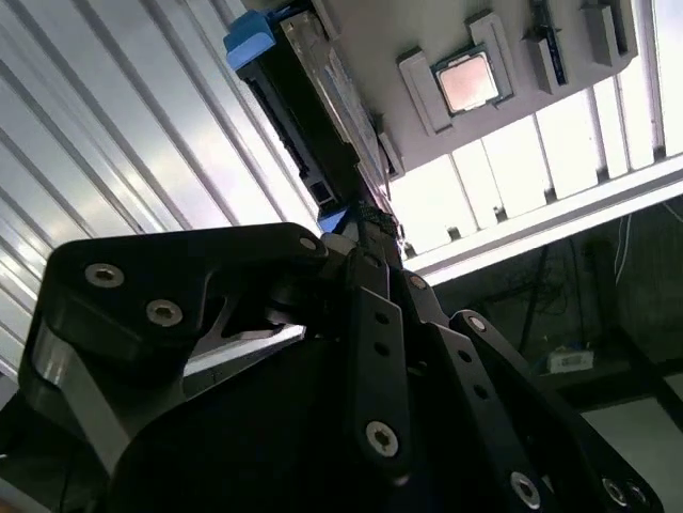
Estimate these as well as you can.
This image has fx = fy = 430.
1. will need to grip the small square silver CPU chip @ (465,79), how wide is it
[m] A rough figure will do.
about 0.03 m
